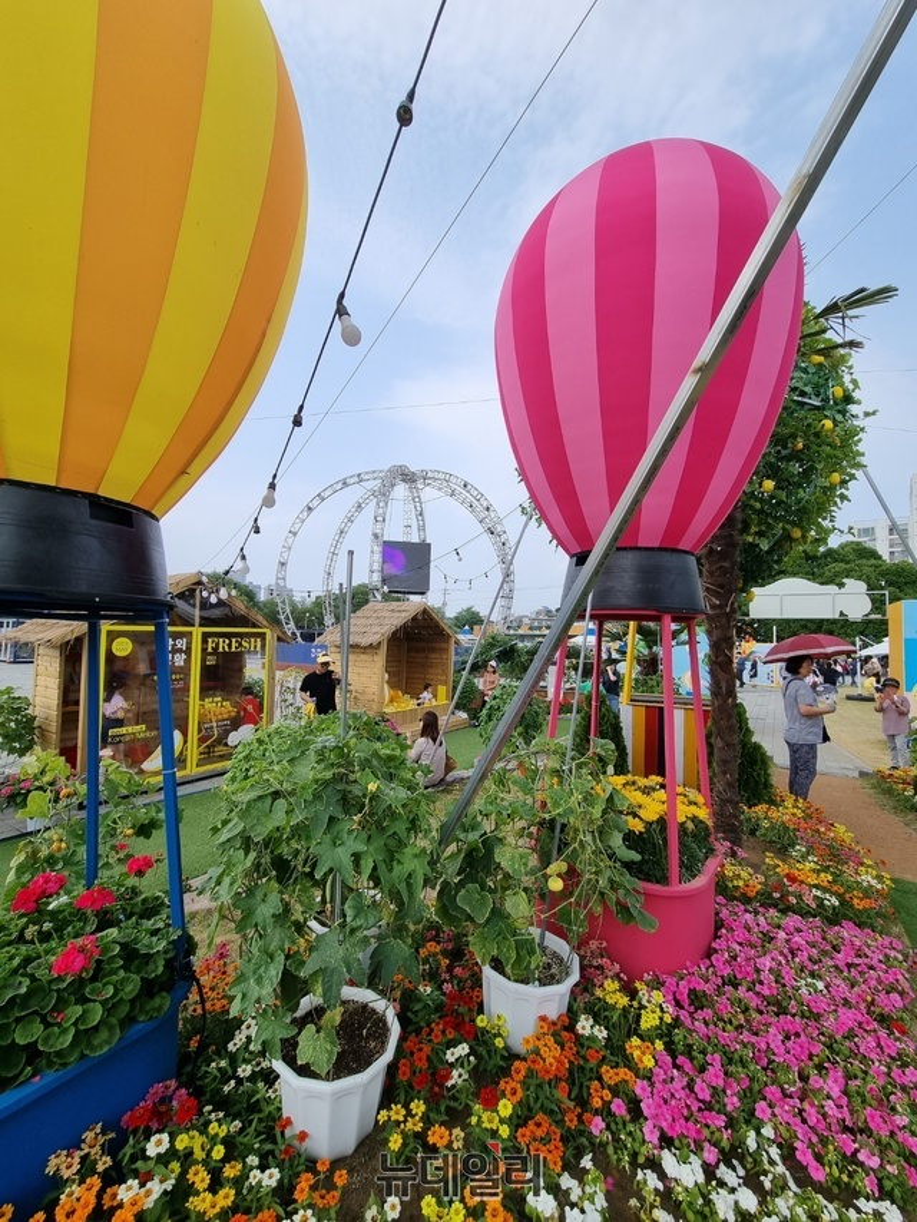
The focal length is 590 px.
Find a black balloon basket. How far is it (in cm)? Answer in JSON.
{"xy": [644, 583], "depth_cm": 253.2}
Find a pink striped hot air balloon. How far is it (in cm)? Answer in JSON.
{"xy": [642, 341], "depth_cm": 220.4}
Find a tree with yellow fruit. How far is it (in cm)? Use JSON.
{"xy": [783, 509], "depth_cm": 388.9}
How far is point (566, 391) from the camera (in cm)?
236.2
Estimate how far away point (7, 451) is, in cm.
151.8
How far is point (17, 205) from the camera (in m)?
1.340
